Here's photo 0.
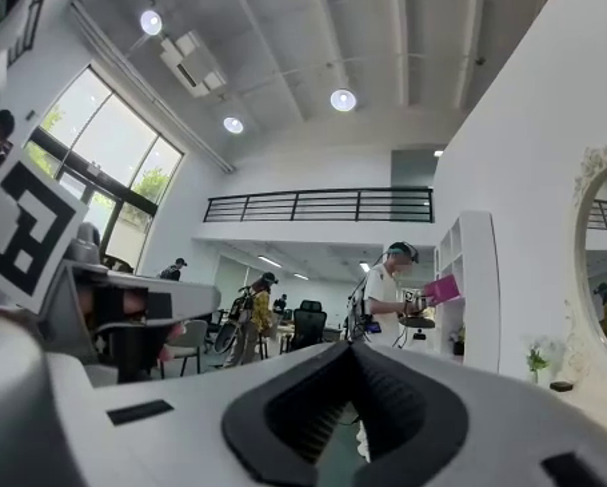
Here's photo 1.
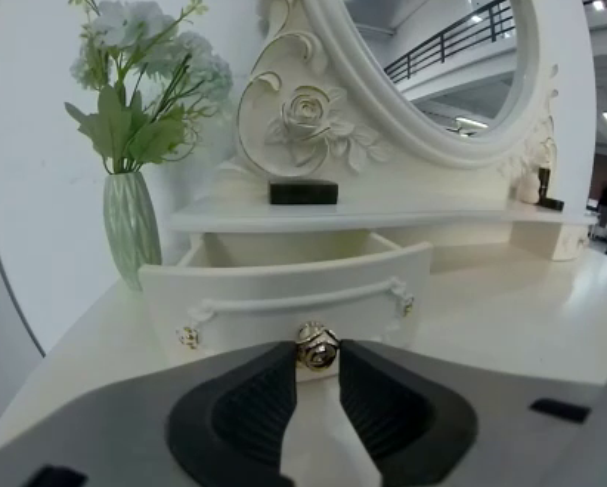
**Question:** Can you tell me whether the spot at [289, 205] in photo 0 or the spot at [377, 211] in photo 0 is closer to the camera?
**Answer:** the spot at [377, 211] in photo 0

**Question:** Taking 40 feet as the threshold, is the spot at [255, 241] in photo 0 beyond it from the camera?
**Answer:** nope

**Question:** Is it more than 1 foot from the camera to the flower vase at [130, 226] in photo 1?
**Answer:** nope

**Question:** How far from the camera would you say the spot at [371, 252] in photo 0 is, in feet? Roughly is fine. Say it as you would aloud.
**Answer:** fourteen feet

